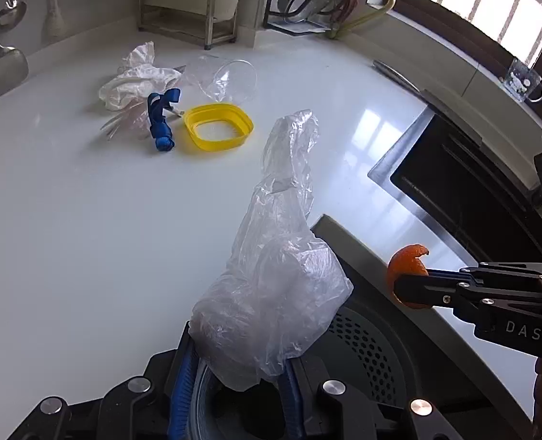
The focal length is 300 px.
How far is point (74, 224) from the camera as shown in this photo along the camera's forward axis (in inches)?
8.64

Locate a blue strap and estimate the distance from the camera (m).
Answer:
(162,121), 0.284 m

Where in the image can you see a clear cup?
(229, 80)

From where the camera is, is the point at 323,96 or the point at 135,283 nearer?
the point at 135,283

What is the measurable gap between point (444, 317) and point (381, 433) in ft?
0.79

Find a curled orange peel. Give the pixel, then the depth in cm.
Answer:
[407, 262], 18.0 cm

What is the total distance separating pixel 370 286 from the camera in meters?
0.30

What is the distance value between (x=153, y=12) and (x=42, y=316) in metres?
0.66

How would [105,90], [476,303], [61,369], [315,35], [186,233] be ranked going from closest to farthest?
1. [476,303]
2. [61,369]
3. [186,233]
4. [105,90]
5. [315,35]

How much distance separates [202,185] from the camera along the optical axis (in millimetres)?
273

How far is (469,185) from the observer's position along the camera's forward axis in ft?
1.33

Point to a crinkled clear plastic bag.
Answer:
(275,281)

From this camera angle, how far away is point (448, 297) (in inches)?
5.83

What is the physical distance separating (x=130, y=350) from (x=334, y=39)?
2.691 ft

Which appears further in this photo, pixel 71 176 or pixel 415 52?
pixel 415 52

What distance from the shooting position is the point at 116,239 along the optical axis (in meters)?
0.22

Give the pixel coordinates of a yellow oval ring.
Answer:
(220, 125)

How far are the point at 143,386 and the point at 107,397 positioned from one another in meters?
0.01

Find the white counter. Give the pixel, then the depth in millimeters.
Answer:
(20, 248), 193 millimeters

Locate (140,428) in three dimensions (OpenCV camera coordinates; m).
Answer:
(-0.031, 0.051, 0.054)

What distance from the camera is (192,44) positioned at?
1.605 ft

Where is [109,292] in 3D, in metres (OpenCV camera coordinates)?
(-0.121, 0.053, 0.194)

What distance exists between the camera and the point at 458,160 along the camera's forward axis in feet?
1.46
